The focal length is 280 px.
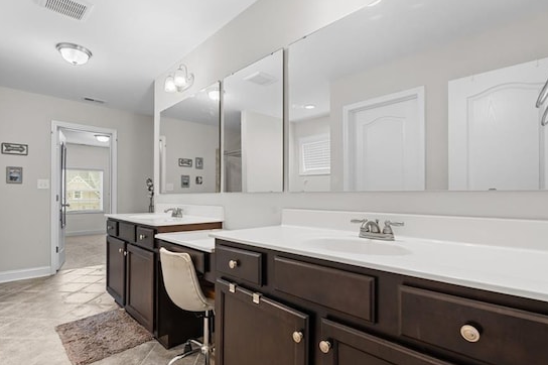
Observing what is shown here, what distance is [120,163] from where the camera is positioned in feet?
15.3

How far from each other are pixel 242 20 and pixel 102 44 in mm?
1456

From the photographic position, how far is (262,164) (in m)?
2.10

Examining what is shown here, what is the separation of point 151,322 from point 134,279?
0.42m

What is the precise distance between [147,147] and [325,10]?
14.0 feet

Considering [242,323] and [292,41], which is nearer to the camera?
[242,323]

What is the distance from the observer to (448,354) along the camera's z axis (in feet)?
2.40

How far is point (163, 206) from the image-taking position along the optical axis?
10.6 feet

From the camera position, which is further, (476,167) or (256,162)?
(256,162)

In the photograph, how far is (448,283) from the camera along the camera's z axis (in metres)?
0.73

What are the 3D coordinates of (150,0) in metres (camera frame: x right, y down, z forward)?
(-0.91, -1.34, 2.06)

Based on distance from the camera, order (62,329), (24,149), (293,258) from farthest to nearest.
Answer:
(24,149)
(62,329)
(293,258)

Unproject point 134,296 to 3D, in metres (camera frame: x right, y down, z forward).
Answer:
(-1.16, 0.95, 2.27)

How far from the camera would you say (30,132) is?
3792 millimetres

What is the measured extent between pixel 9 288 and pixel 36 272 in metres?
0.53

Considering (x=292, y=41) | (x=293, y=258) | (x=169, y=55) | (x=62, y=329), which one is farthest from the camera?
(x=169, y=55)

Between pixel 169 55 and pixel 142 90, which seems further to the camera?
pixel 142 90

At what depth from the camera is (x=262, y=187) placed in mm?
2065

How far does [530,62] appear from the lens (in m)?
1.08

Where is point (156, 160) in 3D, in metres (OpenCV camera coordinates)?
(-1.43, -0.26, 3.37)

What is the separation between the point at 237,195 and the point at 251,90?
826 mm

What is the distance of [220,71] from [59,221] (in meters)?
3.60

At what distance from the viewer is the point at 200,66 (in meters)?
2.71
